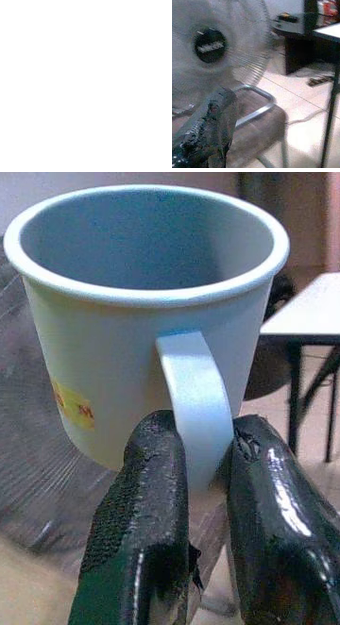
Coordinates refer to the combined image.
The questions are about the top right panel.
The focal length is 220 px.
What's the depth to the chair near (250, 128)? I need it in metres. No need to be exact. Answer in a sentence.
The chair near (250, 128) appears at a camera distance of 0.69 m.
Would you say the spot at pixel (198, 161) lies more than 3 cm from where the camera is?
yes
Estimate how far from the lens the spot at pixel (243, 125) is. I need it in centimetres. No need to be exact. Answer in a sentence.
In camera coordinates, the spot at pixel (243, 125) has a depth of 69 cm.
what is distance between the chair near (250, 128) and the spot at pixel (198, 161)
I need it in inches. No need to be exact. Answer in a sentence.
The estimated distance from the spot at pixel (198, 161) to the chair near (250, 128) is 25 in.
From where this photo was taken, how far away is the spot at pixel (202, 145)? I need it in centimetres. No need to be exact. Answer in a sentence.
In this image, the depth of the spot at pixel (202, 145) is roughly 7 cm.
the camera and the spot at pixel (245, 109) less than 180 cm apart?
yes
